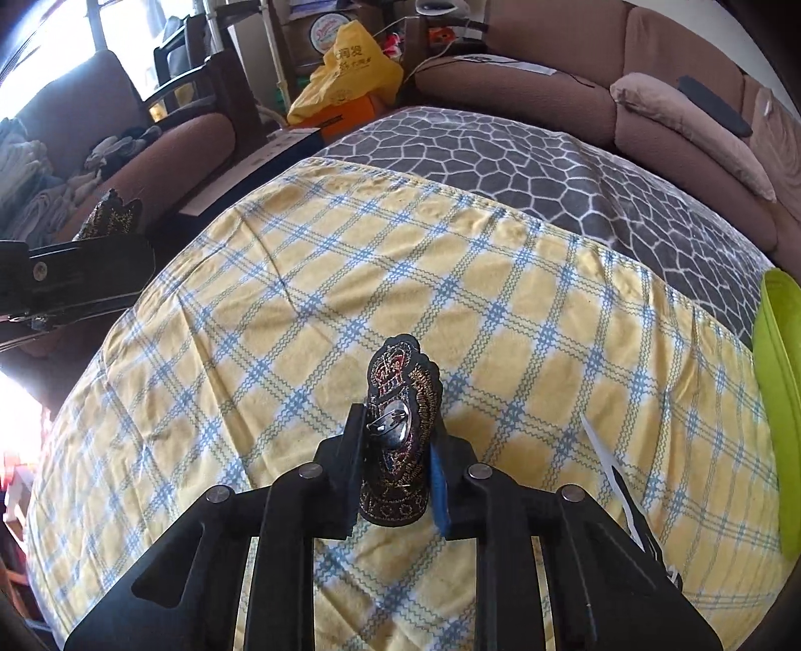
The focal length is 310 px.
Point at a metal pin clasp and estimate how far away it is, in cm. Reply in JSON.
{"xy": [401, 421], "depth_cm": 10.2}
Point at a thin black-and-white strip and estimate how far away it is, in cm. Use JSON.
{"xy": [621, 481], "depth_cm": 9.5}
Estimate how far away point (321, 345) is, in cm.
15.2
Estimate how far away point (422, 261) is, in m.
0.176
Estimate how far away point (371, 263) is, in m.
0.178
